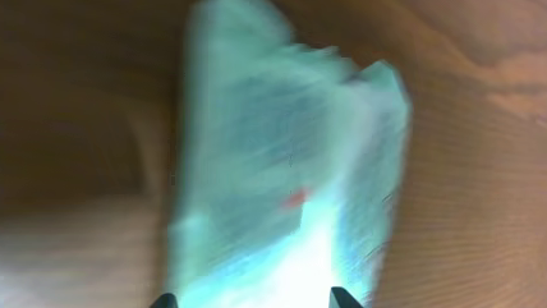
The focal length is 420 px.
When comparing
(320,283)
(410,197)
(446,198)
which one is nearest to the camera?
(320,283)

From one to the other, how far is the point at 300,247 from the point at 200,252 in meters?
0.044

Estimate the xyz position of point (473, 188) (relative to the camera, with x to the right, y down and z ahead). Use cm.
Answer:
(11.7, 2.1, 25.1)

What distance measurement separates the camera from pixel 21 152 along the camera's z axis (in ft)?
0.313

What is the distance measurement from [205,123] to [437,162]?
141 millimetres

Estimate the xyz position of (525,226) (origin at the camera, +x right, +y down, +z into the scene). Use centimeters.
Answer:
(18.9, 5.5, 32.0)

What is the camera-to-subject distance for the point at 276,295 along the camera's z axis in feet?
0.512

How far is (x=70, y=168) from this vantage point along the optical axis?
10.3 centimetres

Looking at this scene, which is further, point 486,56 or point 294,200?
point 486,56

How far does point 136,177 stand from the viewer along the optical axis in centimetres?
11.5

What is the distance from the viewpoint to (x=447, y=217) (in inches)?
9.37

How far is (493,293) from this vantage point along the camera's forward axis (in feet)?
1.014

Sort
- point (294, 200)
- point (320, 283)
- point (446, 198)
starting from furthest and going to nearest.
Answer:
1. point (446, 198)
2. point (320, 283)
3. point (294, 200)

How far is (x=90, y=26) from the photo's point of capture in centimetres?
10.1

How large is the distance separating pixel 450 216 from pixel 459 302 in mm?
74

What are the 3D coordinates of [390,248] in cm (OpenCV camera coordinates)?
(5.8, 4.7, 20.7)

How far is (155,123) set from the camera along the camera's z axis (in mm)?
116

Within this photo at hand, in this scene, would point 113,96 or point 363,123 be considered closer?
point 113,96

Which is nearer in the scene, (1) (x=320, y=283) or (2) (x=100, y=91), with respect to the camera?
(2) (x=100, y=91)

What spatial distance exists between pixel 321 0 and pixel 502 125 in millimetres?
168

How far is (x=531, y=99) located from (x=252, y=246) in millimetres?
226

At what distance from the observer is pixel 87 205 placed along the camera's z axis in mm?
108
